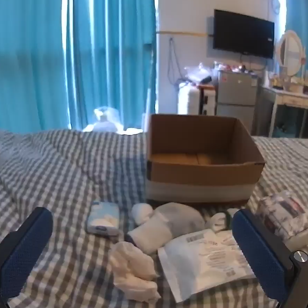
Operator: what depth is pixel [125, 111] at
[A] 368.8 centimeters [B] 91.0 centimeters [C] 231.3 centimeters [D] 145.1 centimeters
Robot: C
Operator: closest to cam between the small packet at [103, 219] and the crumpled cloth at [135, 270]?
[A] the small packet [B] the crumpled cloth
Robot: B
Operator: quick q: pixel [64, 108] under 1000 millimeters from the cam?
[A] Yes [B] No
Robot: B
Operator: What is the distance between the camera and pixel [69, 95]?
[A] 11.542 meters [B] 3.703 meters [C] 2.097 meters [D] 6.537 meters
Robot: C
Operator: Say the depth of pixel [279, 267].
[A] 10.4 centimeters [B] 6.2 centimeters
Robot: B
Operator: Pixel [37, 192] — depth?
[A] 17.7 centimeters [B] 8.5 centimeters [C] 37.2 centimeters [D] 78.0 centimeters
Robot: C
